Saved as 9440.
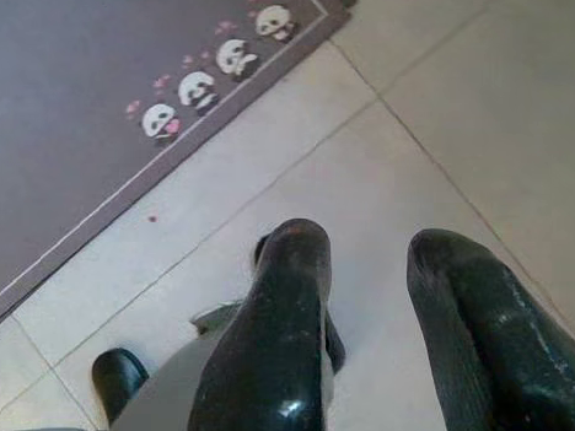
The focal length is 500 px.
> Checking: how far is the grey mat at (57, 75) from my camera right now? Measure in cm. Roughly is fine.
Roughly 67 centimeters from the viewpoint.
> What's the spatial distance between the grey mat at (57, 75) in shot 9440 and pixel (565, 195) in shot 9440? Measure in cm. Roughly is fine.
That's roughly 67 centimeters.
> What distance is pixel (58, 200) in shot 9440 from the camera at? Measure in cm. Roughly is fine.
I'd estimate 67 centimeters.
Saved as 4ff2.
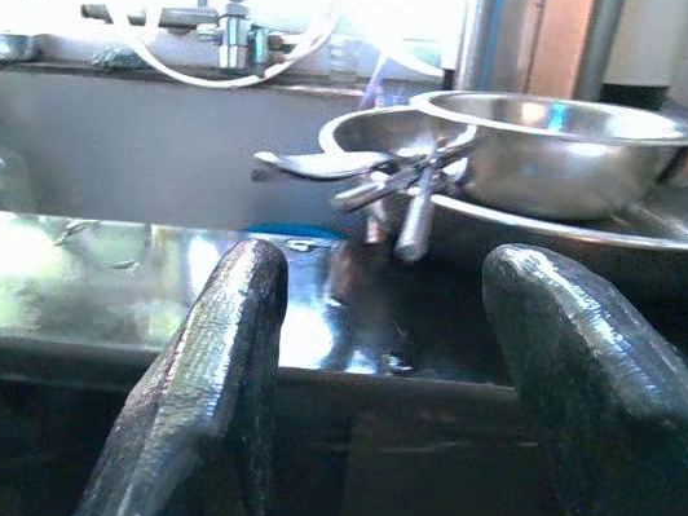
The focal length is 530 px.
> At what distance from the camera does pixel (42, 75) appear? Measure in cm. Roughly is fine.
Depth: 58 centimeters.
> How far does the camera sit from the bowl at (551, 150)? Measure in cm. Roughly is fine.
It's 20 centimeters away.
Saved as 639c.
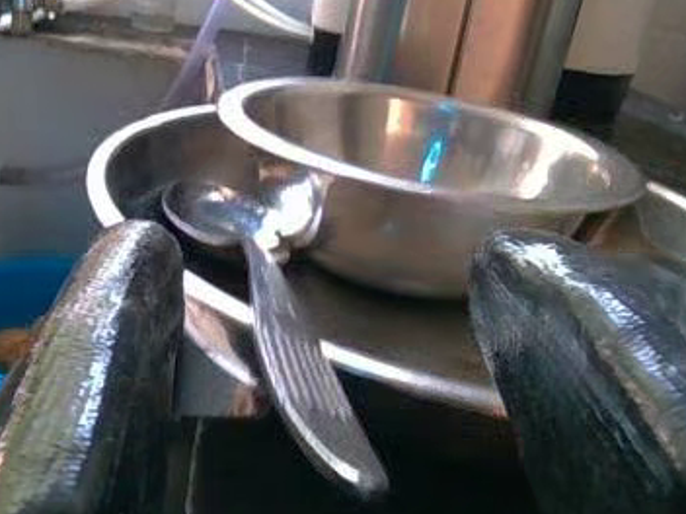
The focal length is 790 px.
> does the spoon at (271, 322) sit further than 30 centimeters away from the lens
nope
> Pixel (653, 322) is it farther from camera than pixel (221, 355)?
nope
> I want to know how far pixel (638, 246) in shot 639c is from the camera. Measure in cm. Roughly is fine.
I'd estimate 24 centimeters.
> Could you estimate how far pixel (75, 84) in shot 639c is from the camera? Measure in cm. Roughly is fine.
It's roughly 52 centimeters from the lens.
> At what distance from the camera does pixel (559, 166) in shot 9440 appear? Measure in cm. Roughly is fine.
Roughly 59 centimeters from the viewpoint.
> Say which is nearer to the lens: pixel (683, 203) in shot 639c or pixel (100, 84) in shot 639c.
It's pixel (683, 203) in shot 639c.
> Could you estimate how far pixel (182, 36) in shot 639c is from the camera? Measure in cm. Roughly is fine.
That's 54 centimeters.
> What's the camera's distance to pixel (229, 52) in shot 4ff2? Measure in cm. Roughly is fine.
Maybe 42 centimeters.
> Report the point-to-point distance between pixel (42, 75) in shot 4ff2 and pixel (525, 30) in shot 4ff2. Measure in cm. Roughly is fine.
About 53 centimeters, straight-line.
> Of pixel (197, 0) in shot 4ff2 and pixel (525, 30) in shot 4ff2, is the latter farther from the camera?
nope
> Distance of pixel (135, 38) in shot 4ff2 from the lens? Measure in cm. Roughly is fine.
54 centimeters, roughly.
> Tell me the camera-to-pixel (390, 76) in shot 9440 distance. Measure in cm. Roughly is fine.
It's 62 centimeters away.
